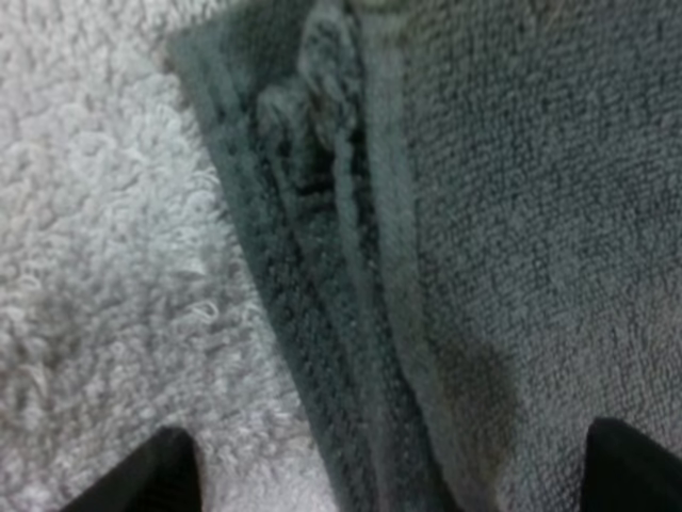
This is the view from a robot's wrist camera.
The photo places point 333,207 at a depth of 119 millimetres.
By my estimate, point 17,411 is 106 millimetres from the camera.
Taking depth into account, point 390,324 and point 134,434 are 50 millimetres apart.
Point 134,434 is at a depth of 117 millimetres.
Point 172,393 sits 119 millimetres from the camera.
The camera depth at point 321,229 is 120 millimetres.
The distance between the lens and point 220,91 is 109 millimetres.
The real-world distance between point 17,411 and point 333,207 is approximately 63 millimetres.
